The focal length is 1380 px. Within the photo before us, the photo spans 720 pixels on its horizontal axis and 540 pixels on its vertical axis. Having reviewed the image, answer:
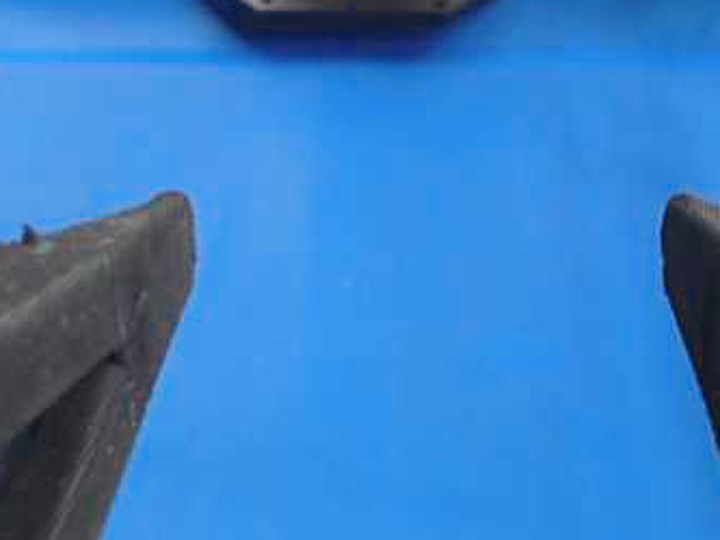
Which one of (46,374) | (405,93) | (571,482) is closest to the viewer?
(46,374)

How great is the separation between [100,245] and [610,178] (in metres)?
0.447

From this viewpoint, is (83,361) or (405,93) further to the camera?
(405,93)

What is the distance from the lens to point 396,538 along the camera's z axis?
1.460ft

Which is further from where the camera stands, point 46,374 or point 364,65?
point 364,65

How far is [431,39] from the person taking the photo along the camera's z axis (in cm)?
62.0

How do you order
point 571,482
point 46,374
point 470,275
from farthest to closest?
point 470,275 → point 571,482 → point 46,374

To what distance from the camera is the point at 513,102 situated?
59.8cm

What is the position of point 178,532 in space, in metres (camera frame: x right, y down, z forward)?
(-0.058, 0.083, 0.446)

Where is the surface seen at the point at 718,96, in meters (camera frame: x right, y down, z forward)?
(0.160, -0.077, 0.604)

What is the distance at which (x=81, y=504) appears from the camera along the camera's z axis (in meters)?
0.136

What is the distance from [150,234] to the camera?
0.149 m

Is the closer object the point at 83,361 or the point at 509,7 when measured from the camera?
the point at 83,361

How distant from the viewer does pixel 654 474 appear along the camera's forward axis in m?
0.465

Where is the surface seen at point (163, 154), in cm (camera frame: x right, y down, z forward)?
(-8.1, -4.8, 56.9)

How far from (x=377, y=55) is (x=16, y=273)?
497mm

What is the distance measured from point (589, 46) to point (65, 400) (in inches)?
20.16

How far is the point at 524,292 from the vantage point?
52.0 cm

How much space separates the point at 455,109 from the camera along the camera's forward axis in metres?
0.594

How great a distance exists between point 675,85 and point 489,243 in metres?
0.135

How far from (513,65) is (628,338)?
16.3cm

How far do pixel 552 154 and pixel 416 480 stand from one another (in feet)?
0.575

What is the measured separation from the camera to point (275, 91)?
0.599m
